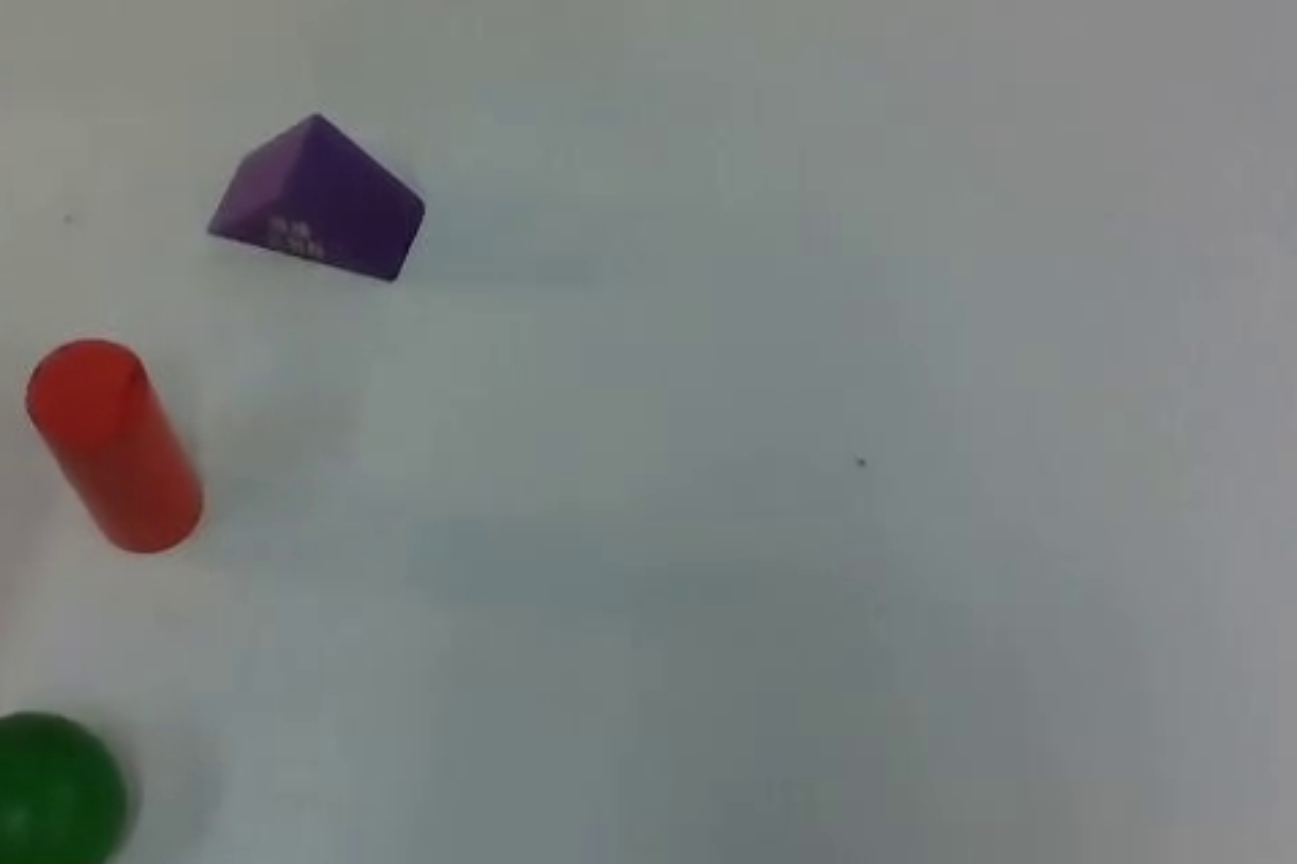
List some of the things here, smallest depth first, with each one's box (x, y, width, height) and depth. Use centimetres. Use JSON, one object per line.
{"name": "red cylinder", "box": [27, 338, 177, 215], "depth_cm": 39.5}
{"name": "purple triangular prism", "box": [210, 114, 215, 167], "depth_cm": 45.8}

